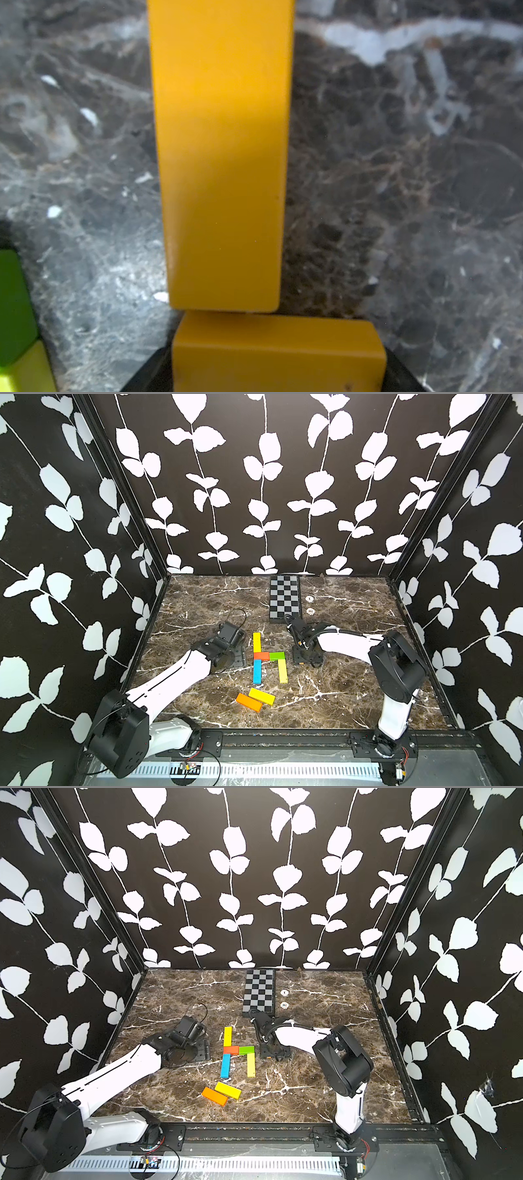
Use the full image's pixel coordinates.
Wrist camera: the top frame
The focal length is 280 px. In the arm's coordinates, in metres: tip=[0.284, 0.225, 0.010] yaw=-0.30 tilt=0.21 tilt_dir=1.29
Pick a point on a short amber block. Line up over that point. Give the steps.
Short amber block: pixel (277, 391)
Going straight down, the gripper lands at: (271, 356)
Offset right in the picture ≈ 0.001 m
Offset up in the picture ≈ 0.003 m
Picture right, in the arm's axes = (cos(yaw), sin(yaw)) = (cos(-0.30), sin(-0.30)) = (0.955, -0.296)
Picture up, in the arm's axes = (-sin(yaw), cos(yaw)) = (0.296, 0.955)
Move = offset right · picture right + offset up · picture up = 0.001 · (0.955, -0.296) + 0.003 · (0.296, 0.955) = (0.002, 0.003) m
Goal = tip + move = (0.284, 0.225) + (0.002, 0.003) = (0.286, 0.228) m
Length of the move = √(0.002² + 0.003²) = 0.004 m
Lined up already (within 0.02 m)? 0.004 < 0.02, so yes
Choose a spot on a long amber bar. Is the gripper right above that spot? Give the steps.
Long amber bar: pixel (220, 138)
Going straight down, the gripper lands at: (271, 356)
Offset right in the picture ≈ -0.012 m
Offset up in the picture ≈ 0.070 m
Picture right, in the arm's axes = (cos(yaw), sin(yaw)) = (cos(-0.30), sin(-0.30)) = (0.955, -0.296)
Picture up, in the arm's axes = (-sin(yaw), cos(yaw)) = (0.296, 0.955)
Move = offset right · picture right + offset up · picture up = -0.012 · (0.955, -0.296) + 0.070 · (0.296, 0.955) = (0.009, 0.070) m
Goal = tip + move = (0.284, 0.225) + (0.009, 0.070) = (0.293, 0.295) m
Length of the move = √(0.009² + 0.070²) = 0.071 m
Lined up (within 0.02 m)? 0.071 ≥ 0.02, so no
